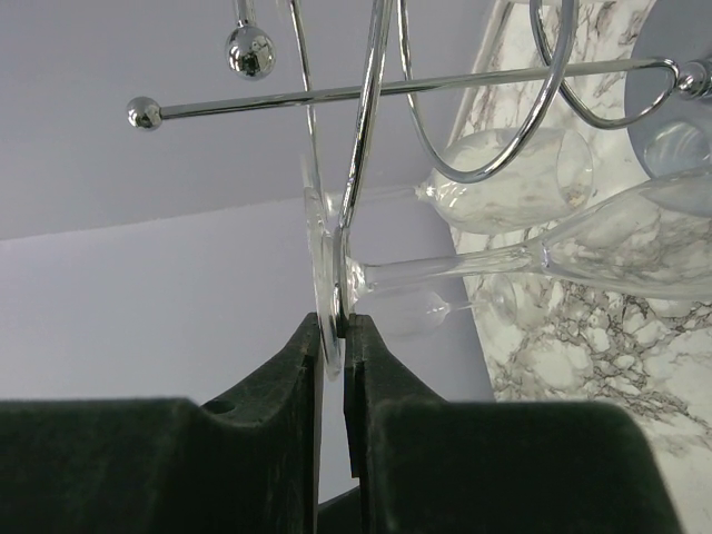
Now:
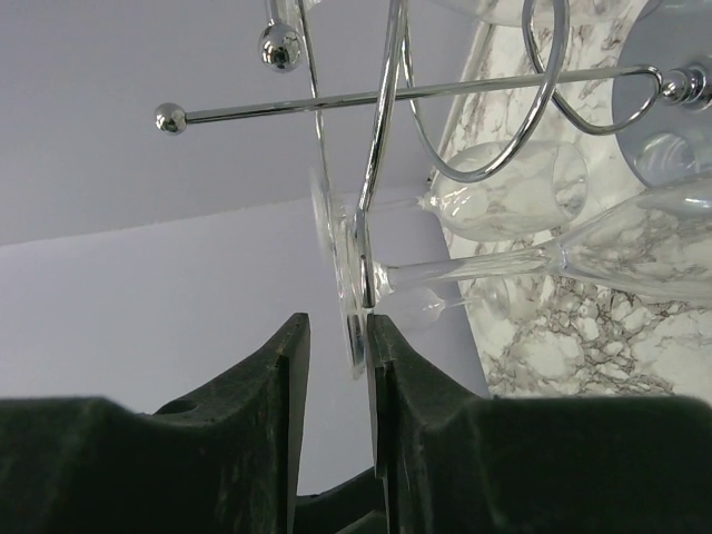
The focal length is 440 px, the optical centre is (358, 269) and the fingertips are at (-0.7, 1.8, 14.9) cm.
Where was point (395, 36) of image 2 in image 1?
[379, 29]
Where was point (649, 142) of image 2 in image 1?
[661, 132]
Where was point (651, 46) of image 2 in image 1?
[668, 36]
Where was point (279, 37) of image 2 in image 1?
[247, 42]
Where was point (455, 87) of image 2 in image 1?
[457, 80]
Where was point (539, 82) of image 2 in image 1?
[544, 76]
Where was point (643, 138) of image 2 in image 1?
[655, 128]
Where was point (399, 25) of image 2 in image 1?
[385, 18]
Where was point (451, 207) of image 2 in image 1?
[448, 198]
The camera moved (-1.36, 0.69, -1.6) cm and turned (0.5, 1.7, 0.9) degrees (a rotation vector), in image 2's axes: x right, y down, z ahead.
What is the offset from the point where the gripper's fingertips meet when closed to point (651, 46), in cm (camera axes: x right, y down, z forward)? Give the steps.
Same point in image 1: (668, 36)
Lens distortion: small
Without the rotation = (668, 36) rotated by (-0.5, -1.7, -0.9) degrees = (644, 41)
Shift in x = 644 − 651 = -7 px, too small to triangulate
Depth by eye ≈ 26.6 cm
Right of the camera ≈ 18.0 cm
Down from the camera ≈ -13.7 cm
From the fingertips = (right, down, depth) − fingertips = (18.0, -13.7, 26.6) − (-0.7, 1.8, 14.9) = (18.7, -15.5, 11.7) cm
Is that point where the fingertips would close? no
